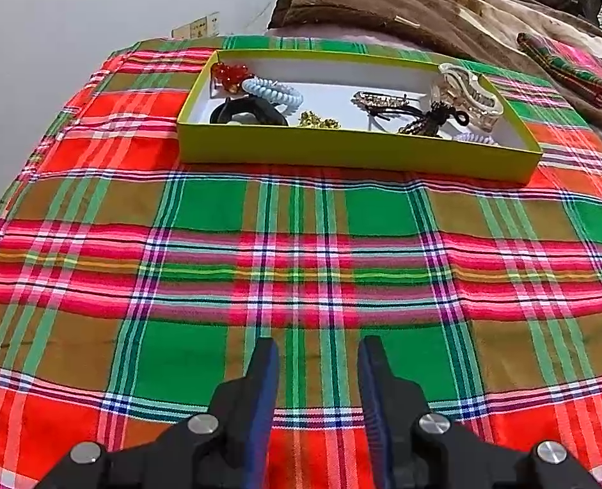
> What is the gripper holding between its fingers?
The gripper isn't holding anything; its fingers are open and empty.
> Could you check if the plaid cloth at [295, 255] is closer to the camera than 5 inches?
no
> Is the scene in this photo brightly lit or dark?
The scene is brightly lit.
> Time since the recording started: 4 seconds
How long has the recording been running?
The recording has been running for 4 seconds.
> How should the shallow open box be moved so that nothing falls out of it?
Keep it level and move slowly.
